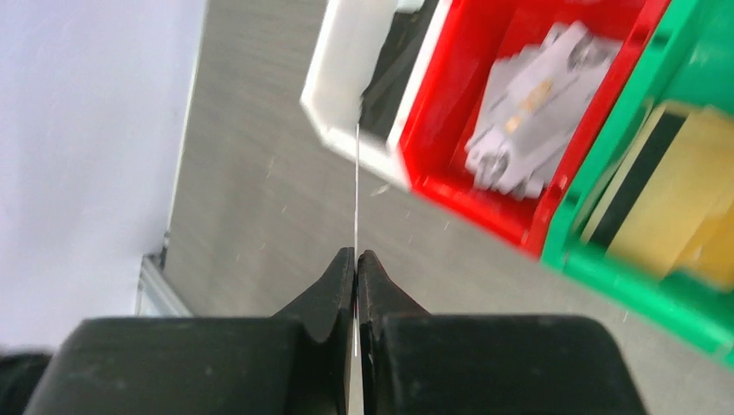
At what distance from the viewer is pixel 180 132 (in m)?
0.738

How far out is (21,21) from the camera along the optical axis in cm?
50.6

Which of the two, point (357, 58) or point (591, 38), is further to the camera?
point (357, 58)

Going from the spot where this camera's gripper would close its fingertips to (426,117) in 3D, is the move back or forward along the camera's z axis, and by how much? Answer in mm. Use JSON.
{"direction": "forward", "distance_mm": 129}

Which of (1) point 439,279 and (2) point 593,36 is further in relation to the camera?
(1) point 439,279

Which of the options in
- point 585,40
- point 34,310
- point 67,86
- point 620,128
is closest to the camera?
point 620,128

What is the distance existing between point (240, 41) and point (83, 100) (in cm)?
28.7

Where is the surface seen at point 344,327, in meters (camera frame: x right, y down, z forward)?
(-0.003, 0.023, 0.074)

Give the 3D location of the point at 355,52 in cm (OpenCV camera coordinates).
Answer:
(-0.7, -15.2, 35.5)

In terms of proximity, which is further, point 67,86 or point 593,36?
point 67,86

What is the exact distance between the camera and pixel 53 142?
59.2 centimetres

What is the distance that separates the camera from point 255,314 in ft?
1.808

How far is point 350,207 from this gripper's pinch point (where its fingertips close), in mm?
277

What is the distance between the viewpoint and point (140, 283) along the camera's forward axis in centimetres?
81.4

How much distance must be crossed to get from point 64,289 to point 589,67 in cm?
89.2

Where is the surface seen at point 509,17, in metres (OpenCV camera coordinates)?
(0.116, -0.154, 0.293)

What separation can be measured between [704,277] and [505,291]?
0.424ft

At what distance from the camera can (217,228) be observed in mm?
605

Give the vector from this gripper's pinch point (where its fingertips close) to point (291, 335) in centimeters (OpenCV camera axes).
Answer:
(-0.4, -0.6, -11.5)

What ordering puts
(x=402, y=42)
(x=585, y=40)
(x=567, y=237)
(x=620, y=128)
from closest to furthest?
(x=620, y=128) < (x=567, y=237) < (x=585, y=40) < (x=402, y=42)

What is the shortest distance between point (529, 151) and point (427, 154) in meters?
0.078

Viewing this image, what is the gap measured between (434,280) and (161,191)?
0.637 metres

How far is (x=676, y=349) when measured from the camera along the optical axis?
24.9 cm

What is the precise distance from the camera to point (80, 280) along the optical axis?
2.380 ft

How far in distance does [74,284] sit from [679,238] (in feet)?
2.985

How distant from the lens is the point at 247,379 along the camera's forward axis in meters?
0.030

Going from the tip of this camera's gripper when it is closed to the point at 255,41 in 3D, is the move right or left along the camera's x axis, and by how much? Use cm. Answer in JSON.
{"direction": "left", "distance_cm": 14.5}
